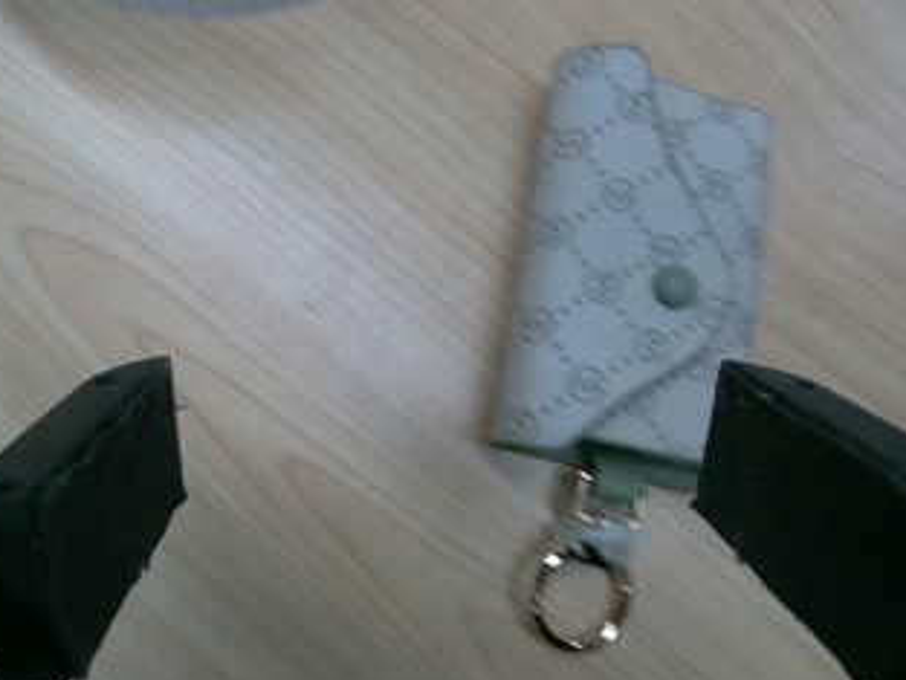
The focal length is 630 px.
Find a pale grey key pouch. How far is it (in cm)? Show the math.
Position in the image: (626, 261)
Edge pixels: (573, 650), (673, 86)
Size in the image = sqrt((673 - 573)**2 + (650 - 86)**2) = 573 px
Physical size ~ 14.8 cm
Distance = focal length * physical size / size in the image = 630 * 14.8 / 573 = 16.3 cm
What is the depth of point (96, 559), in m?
0.07
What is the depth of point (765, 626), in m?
0.16
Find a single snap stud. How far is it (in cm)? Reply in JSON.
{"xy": [675, 287], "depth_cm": 14.7}
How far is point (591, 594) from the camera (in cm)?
16.0
